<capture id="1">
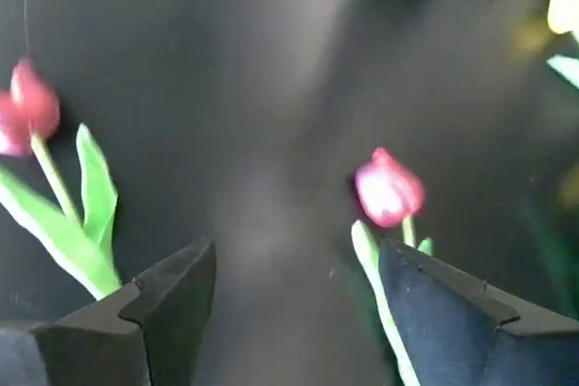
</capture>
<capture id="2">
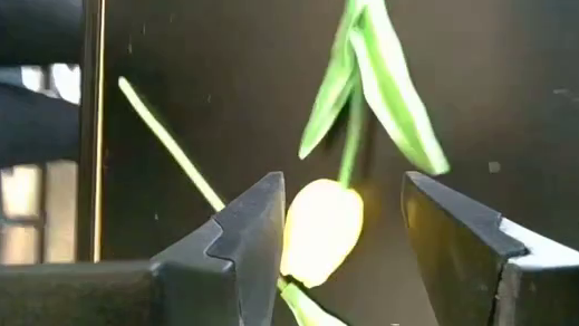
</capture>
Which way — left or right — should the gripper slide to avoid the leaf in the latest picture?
left

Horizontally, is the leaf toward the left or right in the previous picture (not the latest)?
left

